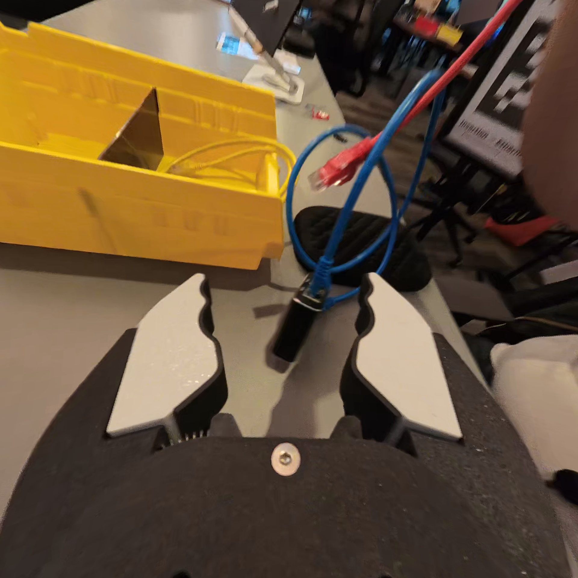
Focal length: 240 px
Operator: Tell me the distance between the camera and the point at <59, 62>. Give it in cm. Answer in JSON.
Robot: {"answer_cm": 25.5}
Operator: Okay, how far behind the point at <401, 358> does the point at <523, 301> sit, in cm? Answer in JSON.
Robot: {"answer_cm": 53.1}
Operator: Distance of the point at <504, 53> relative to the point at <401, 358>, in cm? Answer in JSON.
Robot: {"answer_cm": 78.8}
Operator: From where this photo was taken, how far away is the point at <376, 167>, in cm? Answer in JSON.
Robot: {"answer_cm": 48.6}
